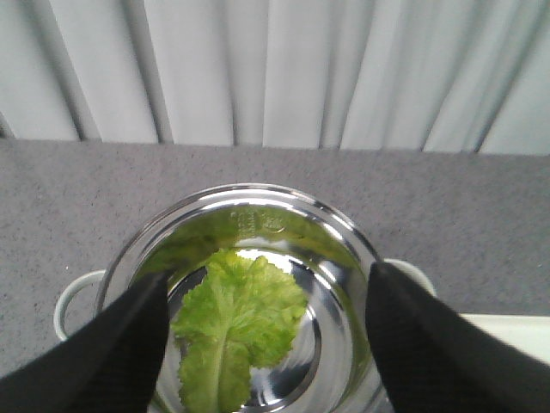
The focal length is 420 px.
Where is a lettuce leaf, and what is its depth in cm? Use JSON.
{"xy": [237, 322], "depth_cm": 38.9}
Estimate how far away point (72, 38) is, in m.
0.54
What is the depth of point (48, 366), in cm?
7.1
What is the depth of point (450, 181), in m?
0.63
